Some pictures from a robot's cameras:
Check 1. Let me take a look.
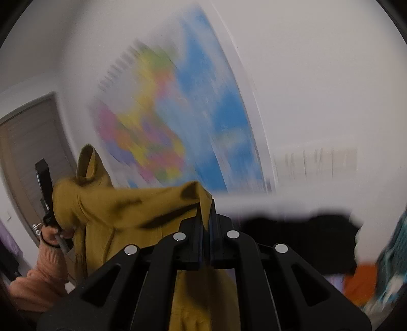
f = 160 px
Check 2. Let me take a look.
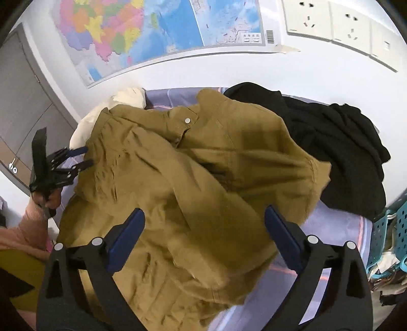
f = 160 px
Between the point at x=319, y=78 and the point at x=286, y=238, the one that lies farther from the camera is the point at x=319, y=78.
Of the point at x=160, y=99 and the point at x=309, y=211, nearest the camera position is the point at x=309, y=211.
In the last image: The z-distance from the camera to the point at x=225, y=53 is 11 inches.
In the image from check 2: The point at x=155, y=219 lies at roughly 7 inches from the camera.
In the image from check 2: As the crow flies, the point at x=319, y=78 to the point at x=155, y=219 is 15 inches.
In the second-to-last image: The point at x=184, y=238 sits 3 inches from the camera.
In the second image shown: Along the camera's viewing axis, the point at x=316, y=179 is 6 inches out.
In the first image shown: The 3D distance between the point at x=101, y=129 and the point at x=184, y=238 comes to 39 inches.
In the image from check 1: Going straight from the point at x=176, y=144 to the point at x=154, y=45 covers 15 inches.
